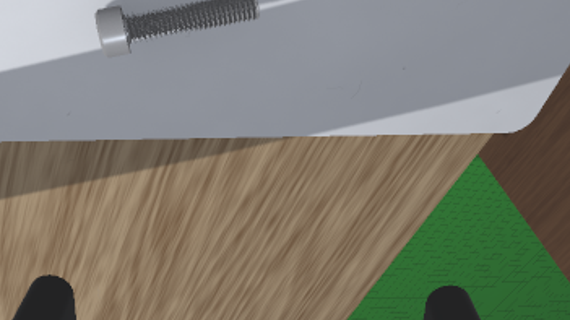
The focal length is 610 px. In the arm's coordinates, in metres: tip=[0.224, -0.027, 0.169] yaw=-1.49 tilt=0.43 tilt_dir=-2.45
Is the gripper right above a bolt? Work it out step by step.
Bolt: pixel (163, 21)
Where the gripper would land: (178, 34)
Error right in the image ≈ -0.007 m
Error up in the image ≈ 0.016 m
Image right, in the arm's axes = (cos(yaw), sin(yaw)) = (cos(-1.49), sin(-1.49)) = (0.081, -0.997)
Image up, in the arm's axes = (-sin(yaw), cos(yaw)) = (0.997, 0.081)
Move = error right × image right + error up × image up = -0.007 × (0.081, -0.997) + 0.016 × (0.997, 0.081) = (0.015, 0.008) m
New position = tip + move = (0.224, -0.027) + (0.015, 0.008) = (0.239, -0.019) m
Length of the move = √(0.015² + 0.008²) = 0.017 m
Lined up (within 0.02 m)? 0.017 < 0.02, so yes
